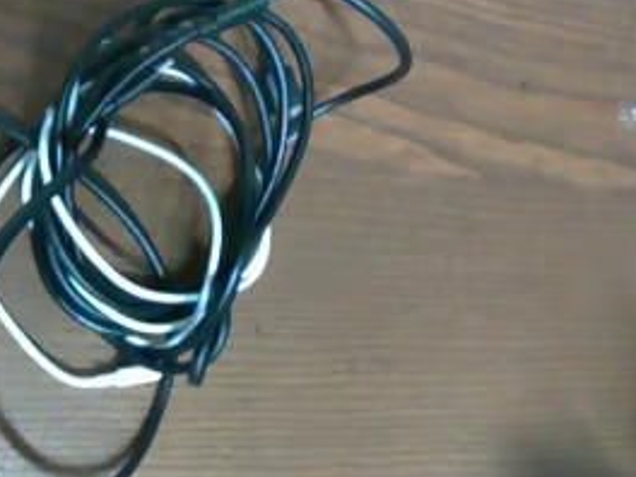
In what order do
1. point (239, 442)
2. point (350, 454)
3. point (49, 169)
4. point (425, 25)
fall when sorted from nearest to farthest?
point (49, 169), point (239, 442), point (350, 454), point (425, 25)

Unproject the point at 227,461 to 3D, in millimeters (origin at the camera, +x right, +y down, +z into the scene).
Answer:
(-37, 91, 313)

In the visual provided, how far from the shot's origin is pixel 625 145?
18.10 inches

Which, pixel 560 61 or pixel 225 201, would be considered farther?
pixel 560 61

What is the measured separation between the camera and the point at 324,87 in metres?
0.357

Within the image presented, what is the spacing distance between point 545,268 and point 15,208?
0.874 feet

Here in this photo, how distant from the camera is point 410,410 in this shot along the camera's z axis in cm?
36.5

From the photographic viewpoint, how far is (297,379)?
33.5cm

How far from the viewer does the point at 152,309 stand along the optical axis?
0.288m

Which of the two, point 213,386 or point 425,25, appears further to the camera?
point 425,25

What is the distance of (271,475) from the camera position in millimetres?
323

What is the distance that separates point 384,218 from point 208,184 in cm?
9.4

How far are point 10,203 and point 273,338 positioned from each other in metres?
0.121

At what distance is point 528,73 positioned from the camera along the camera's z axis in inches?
16.74

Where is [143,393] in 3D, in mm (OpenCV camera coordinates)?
(-69, 61, 297)

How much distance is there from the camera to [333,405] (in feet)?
1.128

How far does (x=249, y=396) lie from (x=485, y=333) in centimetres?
13.1

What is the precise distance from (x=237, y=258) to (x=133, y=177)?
0.171ft

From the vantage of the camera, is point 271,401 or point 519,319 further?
point 519,319

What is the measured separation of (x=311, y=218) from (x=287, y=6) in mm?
93

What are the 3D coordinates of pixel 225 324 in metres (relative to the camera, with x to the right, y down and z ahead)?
(-0.037, 0.034, 0.305)

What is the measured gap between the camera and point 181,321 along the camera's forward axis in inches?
11.41

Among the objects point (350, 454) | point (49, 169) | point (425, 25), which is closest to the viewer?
point (49, 169)
